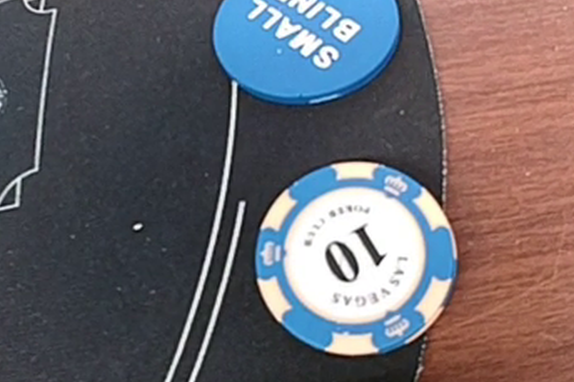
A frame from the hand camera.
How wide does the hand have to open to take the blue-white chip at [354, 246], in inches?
1.5
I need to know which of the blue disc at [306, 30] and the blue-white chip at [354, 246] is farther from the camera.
blue disc
